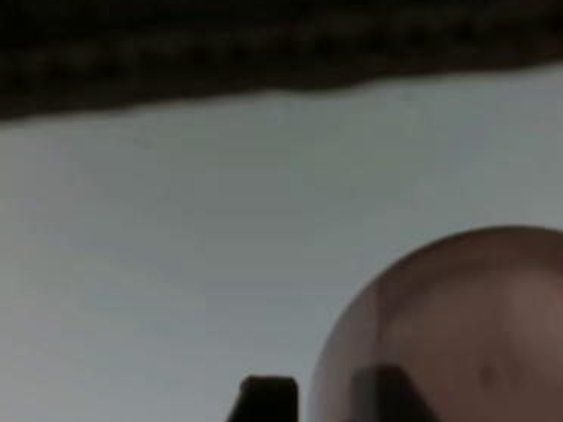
How far into the scene is the spot at column 459, row 165, counting from the camera?
It's 28.7 centimeters away.
How far into the scene is the spot at column 3, row 118, counting from the camera?
It's 28.0 centimeters away.
How far into the scene is the spot at column 179, row 266, counting from the camera?
It's 28.5 centimeters away.
How far into the scene is the spot at column 109, row 111, counting from the camera?
It's 28.3 centimeters away.
